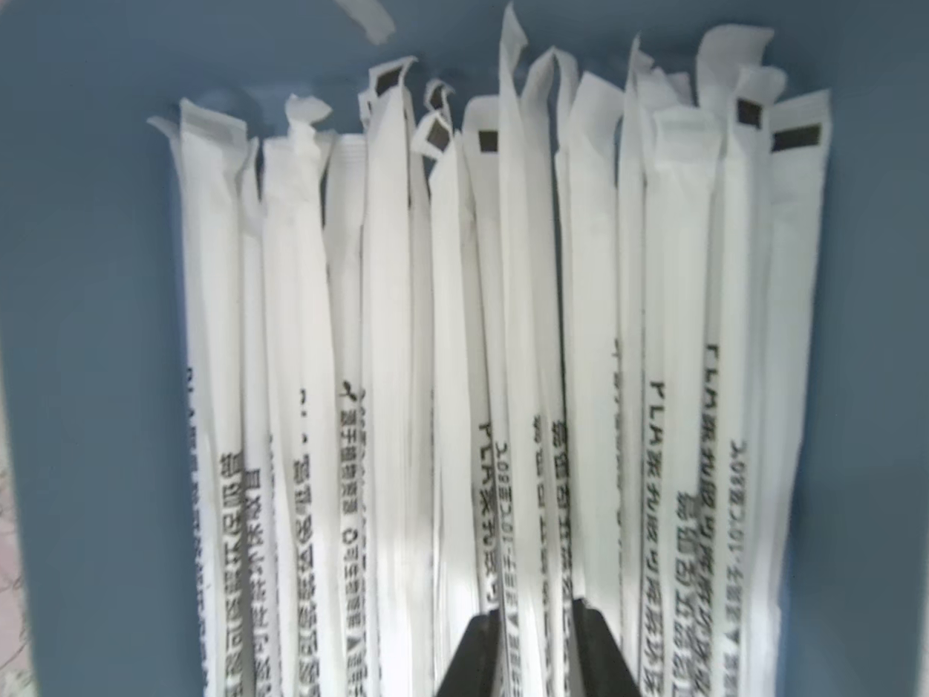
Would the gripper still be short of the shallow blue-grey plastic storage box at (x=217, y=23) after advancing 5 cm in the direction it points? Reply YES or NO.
YES

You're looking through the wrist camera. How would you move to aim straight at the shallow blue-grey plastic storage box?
7.4 cm to the left, then 10.1 cm up

